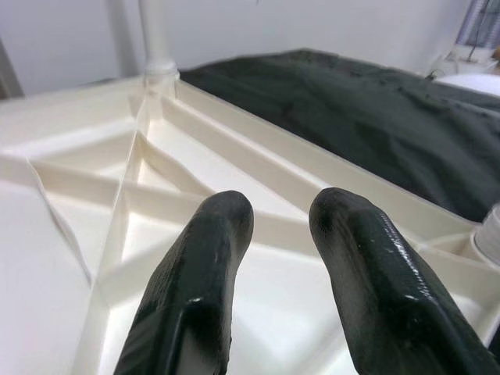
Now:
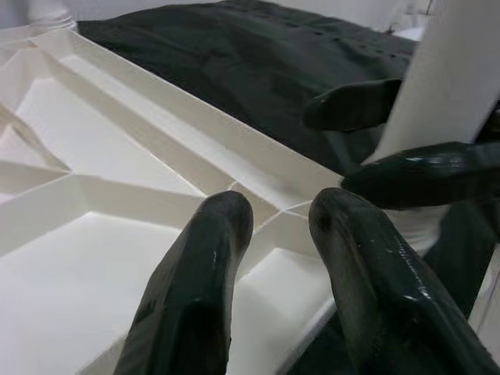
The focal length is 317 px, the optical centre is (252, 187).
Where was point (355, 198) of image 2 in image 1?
on the gripper
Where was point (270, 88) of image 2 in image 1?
[358, 134]
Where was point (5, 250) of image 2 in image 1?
hidden
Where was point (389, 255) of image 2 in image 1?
on the gripper
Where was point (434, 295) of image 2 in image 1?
on the gripper
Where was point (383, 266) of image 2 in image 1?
on the gripper
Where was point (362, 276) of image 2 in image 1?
on the gripper
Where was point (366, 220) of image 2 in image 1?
on the gripper
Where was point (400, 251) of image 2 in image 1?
on the gripper
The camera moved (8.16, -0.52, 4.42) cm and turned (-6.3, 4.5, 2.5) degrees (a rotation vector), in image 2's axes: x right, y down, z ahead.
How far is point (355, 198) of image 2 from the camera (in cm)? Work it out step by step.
Same point in image 1: it moves with the camera, so can't triangulate
Depth ≈ 8.1 cm
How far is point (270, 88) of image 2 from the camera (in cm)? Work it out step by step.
Same point in image 1: (358, 134)
Lens distortion: small
Corrected for the turn = (358, 134) rotated by (6.3, -4.5, -2.5) degrees = (330, 95)
Parallax in x = 330 - 270 = 60 px
Pixels from centre = 330 - 252 = 78 px
Depth = (focal length * move right - pixels from centre * move ahead) / parallax = (317 * 8.16 - 78 * 4.42) / 60 = (2586.72 - 344.76) / 60 = 2241.96 / 60 = 37.4 cm
